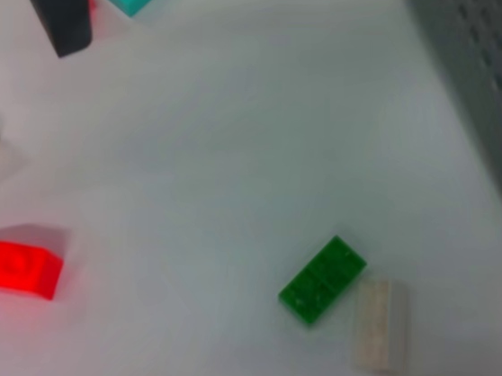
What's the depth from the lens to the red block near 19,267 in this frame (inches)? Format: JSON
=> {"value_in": 7.4}
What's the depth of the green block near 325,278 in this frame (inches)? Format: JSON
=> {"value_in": 7.9}
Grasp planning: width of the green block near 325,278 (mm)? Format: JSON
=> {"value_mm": 16}
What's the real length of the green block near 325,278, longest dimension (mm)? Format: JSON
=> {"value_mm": 32}
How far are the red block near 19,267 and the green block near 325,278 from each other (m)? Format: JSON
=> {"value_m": 0.107}
